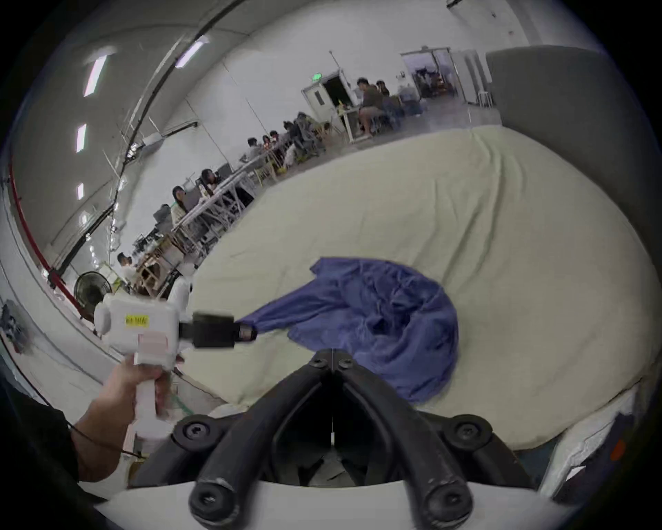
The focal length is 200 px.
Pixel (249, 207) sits 1.391 meters from the camera.
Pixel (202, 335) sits 0.233 meters from the camera.
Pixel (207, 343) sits 0.237 meters from the camera.
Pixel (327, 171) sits 1.123 meters from the camera.
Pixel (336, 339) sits 0.340 meters from the camera.
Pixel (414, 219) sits 0.476 meters from the camera.
